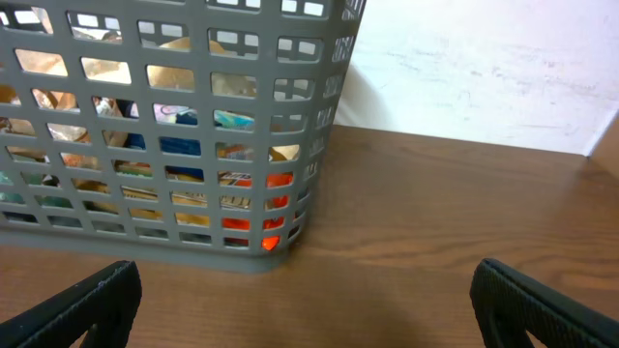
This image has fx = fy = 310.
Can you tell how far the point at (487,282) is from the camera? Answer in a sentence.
The point at (487,282) has a depth from the camera of 3.4 inches.
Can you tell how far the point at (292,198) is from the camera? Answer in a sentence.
The point at (292,198) has a depth from the camera of 9.6 inches.
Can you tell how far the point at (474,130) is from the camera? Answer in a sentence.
The point at (474,130) has a depth from the camera of 24.0 inches.
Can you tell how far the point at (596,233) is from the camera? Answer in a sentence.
The point at (596,233) has a depth from the camera of 16.1 inches.
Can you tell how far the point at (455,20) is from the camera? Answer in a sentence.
The point at (455,20) has a depth from the camera of 19.9 inches.
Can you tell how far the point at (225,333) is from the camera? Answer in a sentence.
The point at (225,333) has a depth from the camera of 9.7 inches.
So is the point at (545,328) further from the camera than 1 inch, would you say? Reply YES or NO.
YES.
